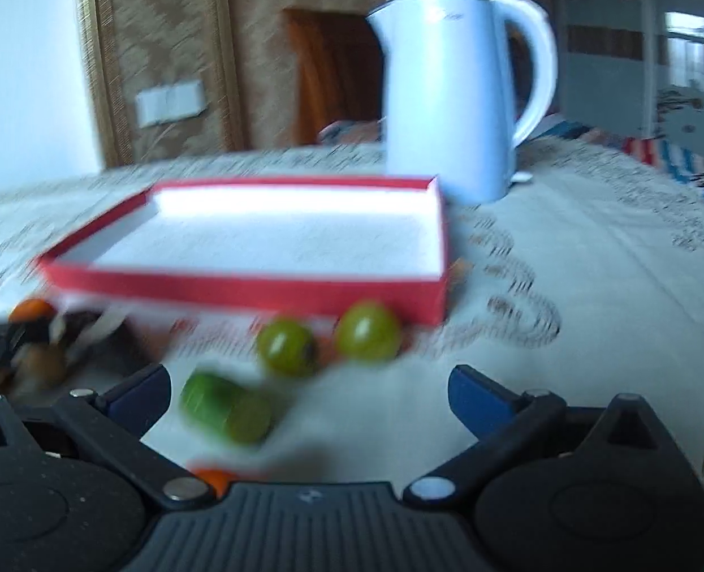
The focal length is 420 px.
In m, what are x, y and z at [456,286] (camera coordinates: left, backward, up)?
(-0.072, -0.287, -0.001)

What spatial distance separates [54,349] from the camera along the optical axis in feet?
0.653

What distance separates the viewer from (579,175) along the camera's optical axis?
523 millimetres

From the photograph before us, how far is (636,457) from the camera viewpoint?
58mm

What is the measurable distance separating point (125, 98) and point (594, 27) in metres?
3.458

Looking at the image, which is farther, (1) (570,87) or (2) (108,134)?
(1) (570,87)

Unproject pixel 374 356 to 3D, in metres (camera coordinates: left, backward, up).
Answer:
(-0.011, -0.212, -0.036)

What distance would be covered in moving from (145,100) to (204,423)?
1027mm

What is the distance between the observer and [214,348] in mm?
238

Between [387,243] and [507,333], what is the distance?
14.0cm

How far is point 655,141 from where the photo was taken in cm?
166.7

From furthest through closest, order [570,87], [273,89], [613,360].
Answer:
[570,87] > [273,89] > [613,360]

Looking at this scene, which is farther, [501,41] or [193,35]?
[193,35]

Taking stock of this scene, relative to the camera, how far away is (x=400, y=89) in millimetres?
418

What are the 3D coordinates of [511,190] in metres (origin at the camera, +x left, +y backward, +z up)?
(-0.190, -0.466, 0.110)

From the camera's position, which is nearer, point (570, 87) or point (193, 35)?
point (193, 35)

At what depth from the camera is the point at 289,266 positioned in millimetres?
318

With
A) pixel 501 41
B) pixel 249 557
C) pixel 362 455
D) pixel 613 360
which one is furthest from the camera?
pixel 501 41

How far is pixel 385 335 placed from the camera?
0.211 m

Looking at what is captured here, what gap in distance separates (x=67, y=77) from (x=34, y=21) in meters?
0.192

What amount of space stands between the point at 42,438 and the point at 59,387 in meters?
0.170

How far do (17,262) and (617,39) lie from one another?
3.779m

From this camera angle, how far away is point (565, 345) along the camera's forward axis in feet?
0.736
